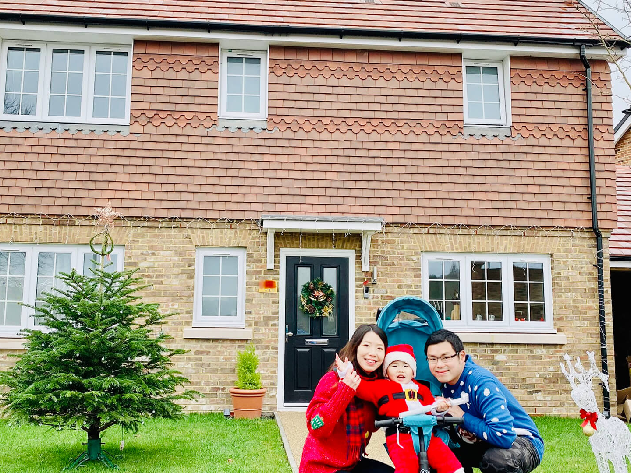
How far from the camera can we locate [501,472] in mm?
3468

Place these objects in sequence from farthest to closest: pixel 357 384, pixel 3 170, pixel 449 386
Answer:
pixel 3 170 > pixel 449 386 > pixel 357 384

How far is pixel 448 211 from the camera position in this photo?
9.27 m

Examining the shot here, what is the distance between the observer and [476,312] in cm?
923

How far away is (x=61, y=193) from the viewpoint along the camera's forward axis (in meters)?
8.66

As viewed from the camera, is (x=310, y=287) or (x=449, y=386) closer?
(x=449, y=386)

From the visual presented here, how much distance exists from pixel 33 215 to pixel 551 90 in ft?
26.8

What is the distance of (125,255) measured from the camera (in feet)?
28.4

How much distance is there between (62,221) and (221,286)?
248 centimetres

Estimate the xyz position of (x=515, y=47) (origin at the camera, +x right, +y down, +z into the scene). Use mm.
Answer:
(3104, -2926, 9507)

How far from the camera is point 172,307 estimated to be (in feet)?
28.5

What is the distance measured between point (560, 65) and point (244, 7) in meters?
5.13

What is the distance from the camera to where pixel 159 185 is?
8859 millimetres

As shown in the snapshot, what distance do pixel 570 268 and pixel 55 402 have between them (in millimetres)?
7475

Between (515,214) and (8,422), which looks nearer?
(8,422)

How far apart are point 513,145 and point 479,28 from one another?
1945 mm

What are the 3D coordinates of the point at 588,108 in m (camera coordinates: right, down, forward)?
(4.28, -2.01, 9.68)

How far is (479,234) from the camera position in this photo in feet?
30.4

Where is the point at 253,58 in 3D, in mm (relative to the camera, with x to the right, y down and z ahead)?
(-971, -2802, 9458)

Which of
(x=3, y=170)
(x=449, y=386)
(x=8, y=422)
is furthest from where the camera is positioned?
(x=3, y=170)

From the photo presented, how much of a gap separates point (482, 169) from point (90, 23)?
6289mm

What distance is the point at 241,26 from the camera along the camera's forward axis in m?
8.94
